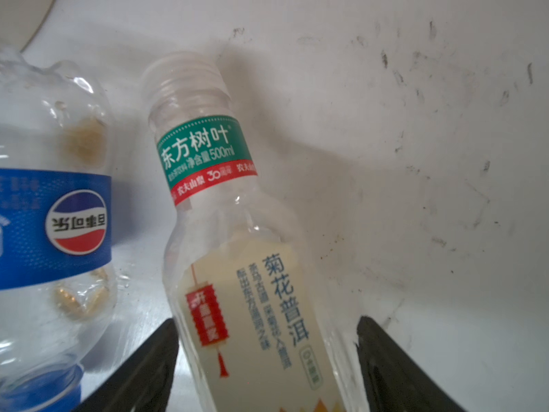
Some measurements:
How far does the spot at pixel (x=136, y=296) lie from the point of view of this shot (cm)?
13 cm.
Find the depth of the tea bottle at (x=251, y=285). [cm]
8 cm.
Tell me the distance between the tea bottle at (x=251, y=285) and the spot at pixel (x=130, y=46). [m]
0.15 m.
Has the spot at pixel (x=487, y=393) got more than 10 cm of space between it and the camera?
Yes.
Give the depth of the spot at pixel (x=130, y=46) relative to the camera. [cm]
13 cm.
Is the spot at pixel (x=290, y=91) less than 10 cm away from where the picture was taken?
No.
